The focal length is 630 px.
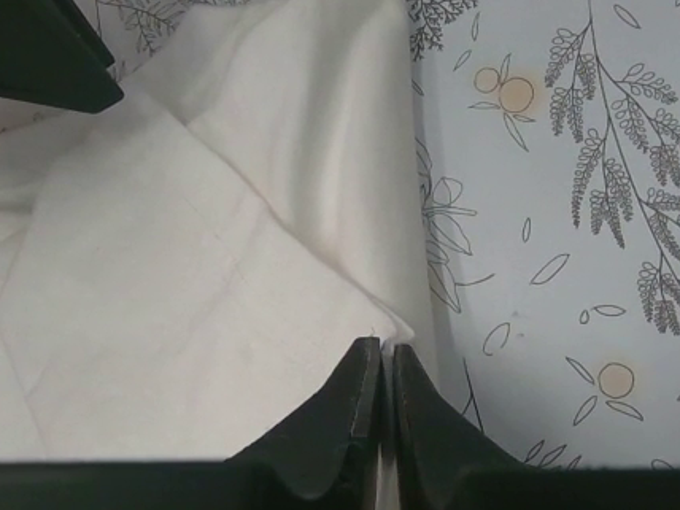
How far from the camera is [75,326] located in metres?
0.217

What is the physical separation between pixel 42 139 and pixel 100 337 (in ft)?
0.333

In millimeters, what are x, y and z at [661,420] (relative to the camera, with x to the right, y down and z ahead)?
(82, 42, 151)

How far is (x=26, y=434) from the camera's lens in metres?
0.221

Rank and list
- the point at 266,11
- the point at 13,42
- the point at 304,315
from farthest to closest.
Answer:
1. the point at 266,11
2. the point at 13,42
3. the point at 304,315

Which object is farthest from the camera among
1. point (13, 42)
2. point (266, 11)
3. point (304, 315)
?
point (266, 11)

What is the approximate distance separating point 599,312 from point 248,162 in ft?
0.372

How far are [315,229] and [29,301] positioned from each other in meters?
0.119

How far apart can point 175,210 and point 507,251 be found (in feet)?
0.359

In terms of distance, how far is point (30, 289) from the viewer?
232 millimetres

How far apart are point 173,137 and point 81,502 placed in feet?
0.666

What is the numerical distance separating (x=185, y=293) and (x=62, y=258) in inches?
2.41

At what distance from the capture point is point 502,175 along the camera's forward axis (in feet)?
0.603

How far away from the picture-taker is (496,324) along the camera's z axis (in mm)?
174

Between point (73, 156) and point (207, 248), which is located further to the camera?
point (73, 156)

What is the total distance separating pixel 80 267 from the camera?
0.739 ft

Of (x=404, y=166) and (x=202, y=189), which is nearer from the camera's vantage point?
(x=404, y=166)

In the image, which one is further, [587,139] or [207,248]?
[207,248]

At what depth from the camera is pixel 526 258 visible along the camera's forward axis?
17.5cm

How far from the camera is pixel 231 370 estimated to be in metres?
0.178

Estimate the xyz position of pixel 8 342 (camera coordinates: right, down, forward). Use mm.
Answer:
(-118, 31, 230)

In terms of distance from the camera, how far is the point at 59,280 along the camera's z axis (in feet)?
0.746

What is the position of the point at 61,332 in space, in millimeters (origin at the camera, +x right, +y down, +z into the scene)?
(-95, 27, 220)
